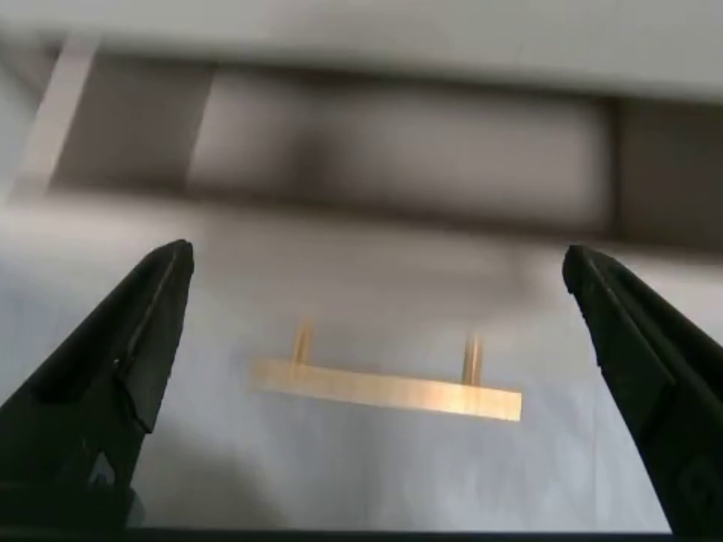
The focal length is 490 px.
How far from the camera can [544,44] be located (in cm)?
17.2

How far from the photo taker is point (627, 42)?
0.169 m

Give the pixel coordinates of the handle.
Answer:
[384,387]

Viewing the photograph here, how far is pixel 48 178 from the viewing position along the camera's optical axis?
0.753 feet

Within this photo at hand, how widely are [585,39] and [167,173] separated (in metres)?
0.281

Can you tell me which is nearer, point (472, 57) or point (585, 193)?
point (472, 57)

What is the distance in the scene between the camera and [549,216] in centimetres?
36.9

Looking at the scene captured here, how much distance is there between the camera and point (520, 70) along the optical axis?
0.185 metres

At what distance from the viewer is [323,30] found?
0.170 metres

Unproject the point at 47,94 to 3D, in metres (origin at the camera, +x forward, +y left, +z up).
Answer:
(0.238, 0.156, 0.088)

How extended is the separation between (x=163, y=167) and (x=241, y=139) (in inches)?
2.97

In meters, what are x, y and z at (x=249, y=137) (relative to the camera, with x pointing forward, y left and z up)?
(0.393, 0.091, 0.107)

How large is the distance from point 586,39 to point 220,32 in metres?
0.127

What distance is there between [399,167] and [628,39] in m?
0.227

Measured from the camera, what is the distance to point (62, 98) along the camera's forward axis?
0.785ft

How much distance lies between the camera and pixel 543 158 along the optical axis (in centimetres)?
37.9

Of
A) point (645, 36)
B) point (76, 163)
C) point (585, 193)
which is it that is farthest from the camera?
point (585, 193)

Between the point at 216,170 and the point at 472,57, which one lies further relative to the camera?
the point at 216,170
